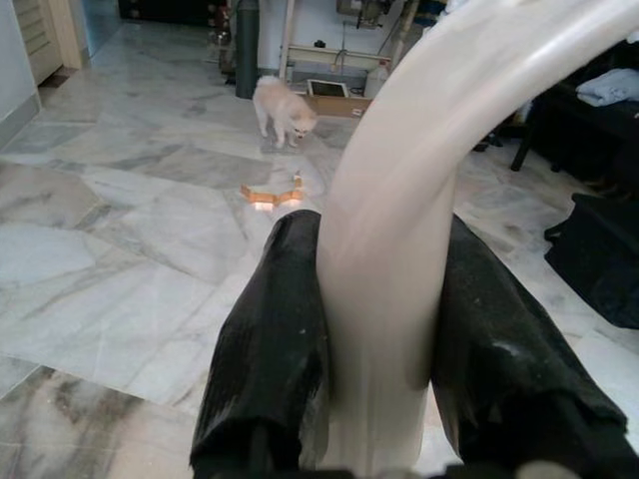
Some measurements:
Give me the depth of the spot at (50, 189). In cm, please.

127.9

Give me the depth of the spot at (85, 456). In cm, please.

68.9

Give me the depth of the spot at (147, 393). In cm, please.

78.8

